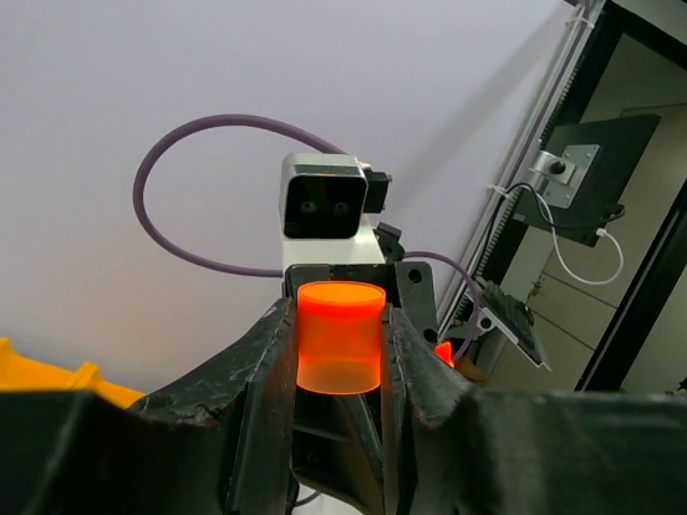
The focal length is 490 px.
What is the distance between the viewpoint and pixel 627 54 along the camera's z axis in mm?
3110

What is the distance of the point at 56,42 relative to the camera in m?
0.72

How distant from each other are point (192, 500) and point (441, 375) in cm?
4.7

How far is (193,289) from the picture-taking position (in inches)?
32.62

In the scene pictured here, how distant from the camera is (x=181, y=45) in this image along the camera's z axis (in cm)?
74.0

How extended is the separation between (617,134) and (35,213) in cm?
92.1

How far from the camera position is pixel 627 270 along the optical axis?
3139 millimetres

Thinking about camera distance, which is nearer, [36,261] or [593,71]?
[36,261]

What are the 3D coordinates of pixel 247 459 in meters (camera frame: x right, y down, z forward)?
(-0.016, 0.034, 0.082)

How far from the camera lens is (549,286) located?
147.93 inches

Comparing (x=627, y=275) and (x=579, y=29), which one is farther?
(x=627, y=275)

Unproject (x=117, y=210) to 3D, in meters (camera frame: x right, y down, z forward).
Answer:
(-0.358, -0.074, 0.785)

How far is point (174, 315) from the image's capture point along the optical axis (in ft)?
2.74

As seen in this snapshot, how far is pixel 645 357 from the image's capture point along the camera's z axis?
3786 mm

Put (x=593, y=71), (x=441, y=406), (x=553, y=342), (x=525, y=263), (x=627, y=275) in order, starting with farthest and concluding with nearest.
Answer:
(x=525, y=263), (x=553, y=342), (x=627, y=275), (x=593, y=71), (x=441, y=406)

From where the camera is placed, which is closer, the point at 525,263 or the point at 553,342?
the point at 553,342

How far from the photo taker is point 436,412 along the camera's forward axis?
0.07 m

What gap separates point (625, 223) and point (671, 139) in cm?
60.9

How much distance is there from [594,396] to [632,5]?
3.44 meters

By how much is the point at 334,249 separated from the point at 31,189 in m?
0.70

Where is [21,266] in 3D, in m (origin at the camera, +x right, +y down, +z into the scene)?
(-0.511, 0.015, 0.787)

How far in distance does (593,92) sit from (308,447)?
3.23m

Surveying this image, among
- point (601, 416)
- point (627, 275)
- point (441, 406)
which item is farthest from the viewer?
point (627, 275)
